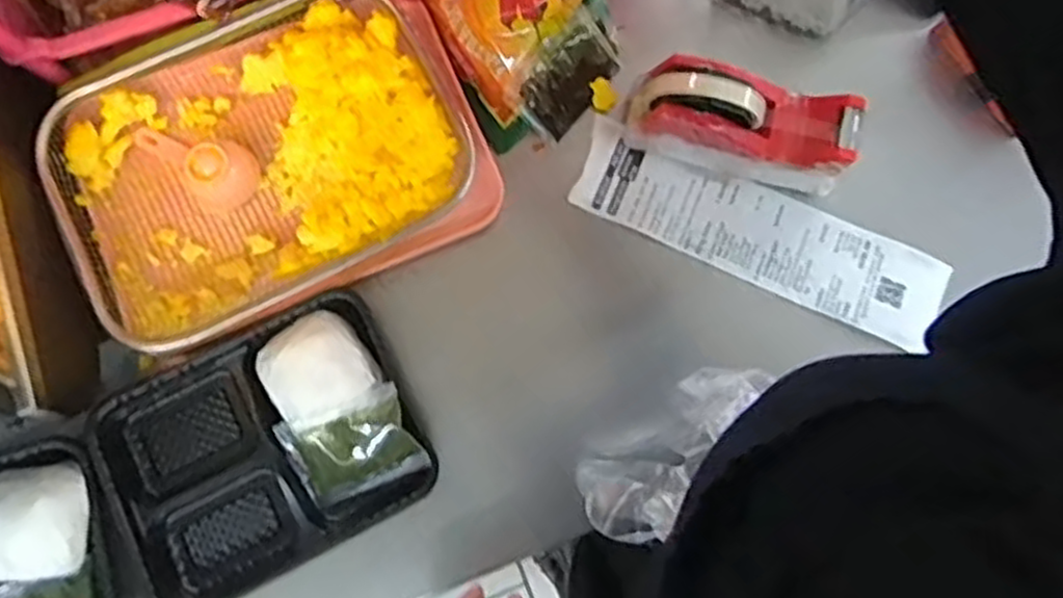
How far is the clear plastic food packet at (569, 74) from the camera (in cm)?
62.7
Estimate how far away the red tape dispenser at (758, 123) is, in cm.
59.0
